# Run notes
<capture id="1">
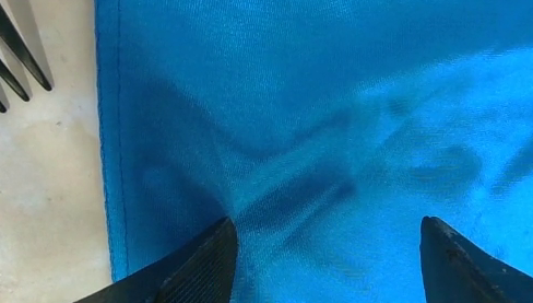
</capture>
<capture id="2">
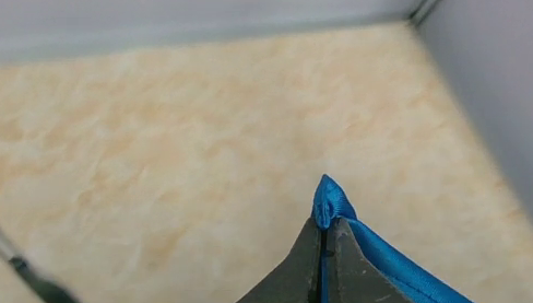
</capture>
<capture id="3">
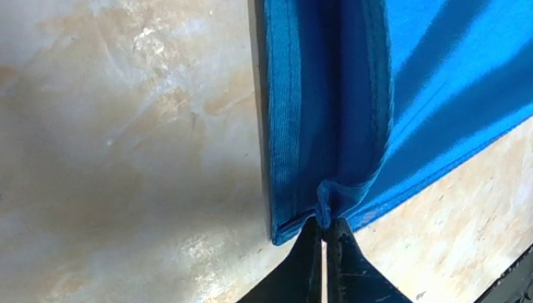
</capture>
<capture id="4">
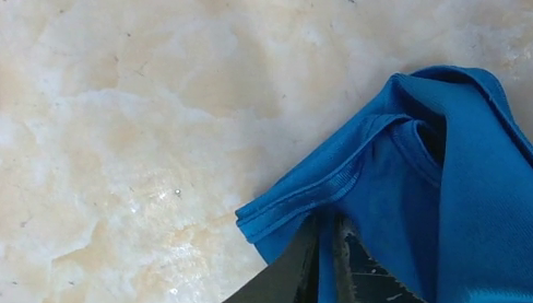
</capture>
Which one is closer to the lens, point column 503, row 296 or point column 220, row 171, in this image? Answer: Point column 503, row 296
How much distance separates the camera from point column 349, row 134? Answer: 15.1 cm
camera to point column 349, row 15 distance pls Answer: 15.2 cm
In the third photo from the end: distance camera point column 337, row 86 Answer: 70.3 cm
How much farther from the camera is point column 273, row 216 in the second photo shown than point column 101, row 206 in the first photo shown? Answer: 42.2 cm
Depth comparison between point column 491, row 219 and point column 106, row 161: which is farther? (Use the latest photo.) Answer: Point column 106, row 161
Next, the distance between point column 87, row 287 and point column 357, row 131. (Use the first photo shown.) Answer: 9.7 cm
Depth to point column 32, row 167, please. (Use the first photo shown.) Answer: 13.3 cm
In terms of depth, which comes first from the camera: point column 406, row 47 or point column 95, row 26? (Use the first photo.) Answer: Point column 95, row 26
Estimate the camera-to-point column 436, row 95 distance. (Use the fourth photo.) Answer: 13.5 cm
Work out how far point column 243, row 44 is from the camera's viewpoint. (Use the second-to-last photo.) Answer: 11.5 cm
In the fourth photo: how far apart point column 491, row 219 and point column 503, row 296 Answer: 2.0 cm
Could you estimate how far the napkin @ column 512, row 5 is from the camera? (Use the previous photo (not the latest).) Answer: 19.0 cm
